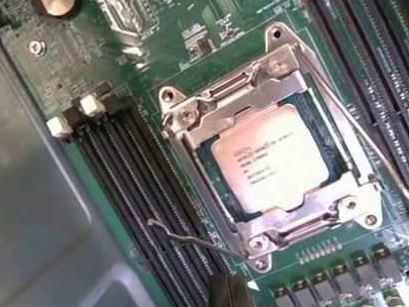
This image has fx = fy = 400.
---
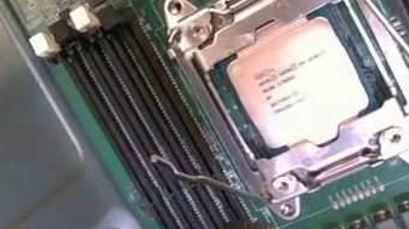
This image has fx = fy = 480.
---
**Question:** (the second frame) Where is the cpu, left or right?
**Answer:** Right

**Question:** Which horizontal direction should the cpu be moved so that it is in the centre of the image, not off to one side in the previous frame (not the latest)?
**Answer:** Left

